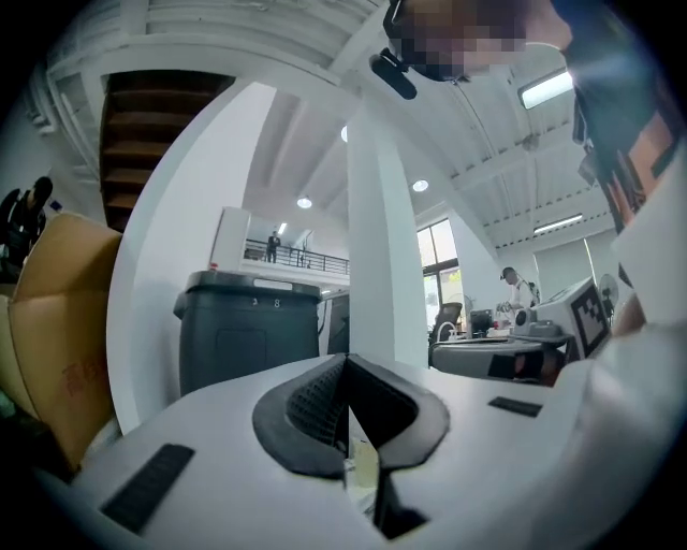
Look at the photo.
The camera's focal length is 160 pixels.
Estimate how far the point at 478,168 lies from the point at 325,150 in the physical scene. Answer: 4191 millimeters
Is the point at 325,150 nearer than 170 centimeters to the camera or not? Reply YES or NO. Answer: NO
